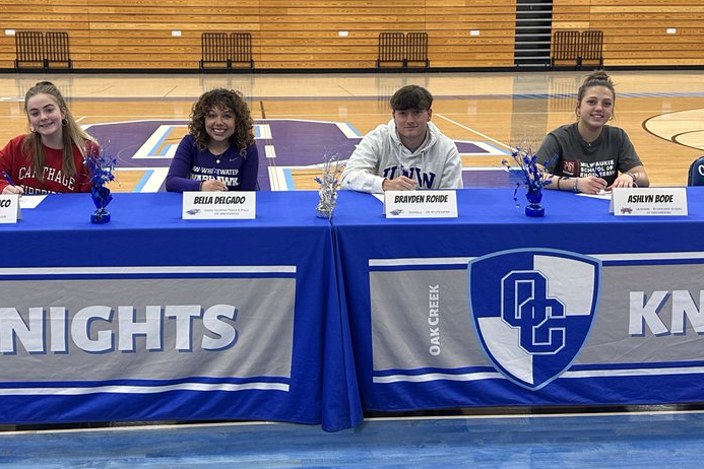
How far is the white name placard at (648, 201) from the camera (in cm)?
277.3
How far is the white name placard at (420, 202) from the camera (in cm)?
275.8
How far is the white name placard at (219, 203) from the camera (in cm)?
273.2
